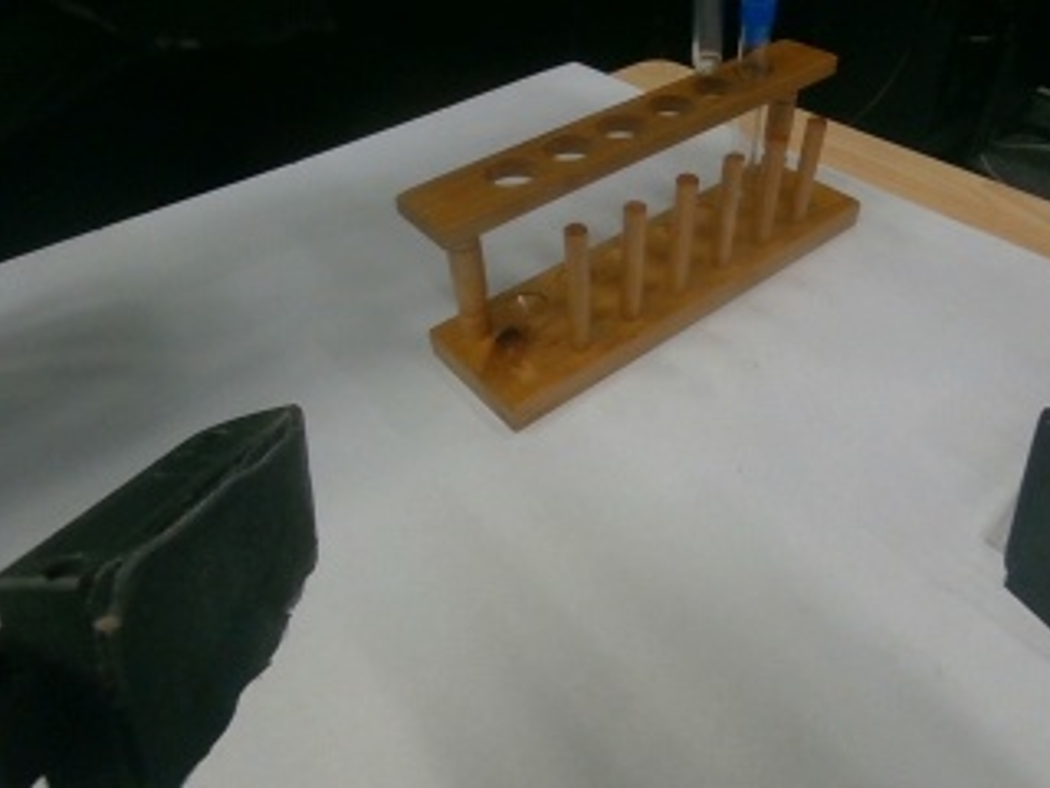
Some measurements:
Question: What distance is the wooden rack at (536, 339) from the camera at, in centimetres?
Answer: 32.1 centimetres

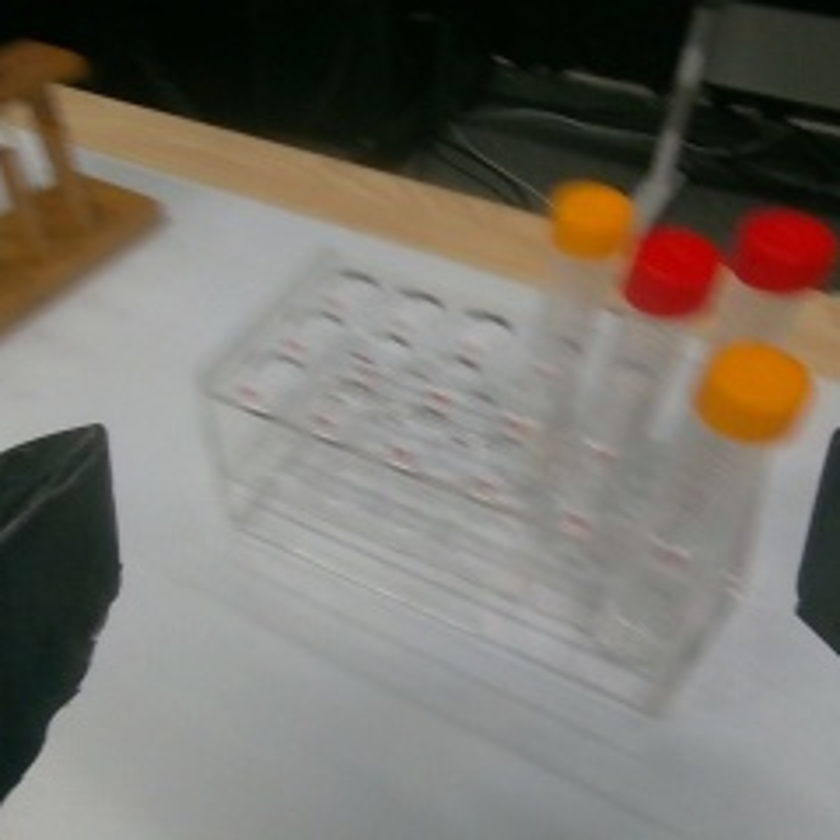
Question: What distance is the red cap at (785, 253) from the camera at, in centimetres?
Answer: 17.1 centimetres

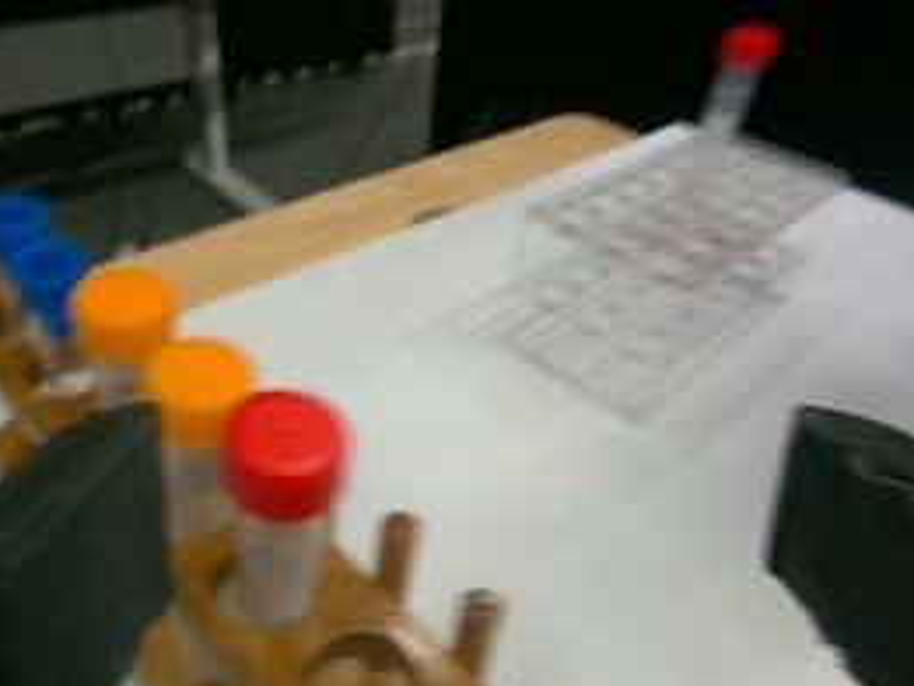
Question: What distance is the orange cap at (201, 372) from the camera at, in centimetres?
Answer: 14.4 centimetres

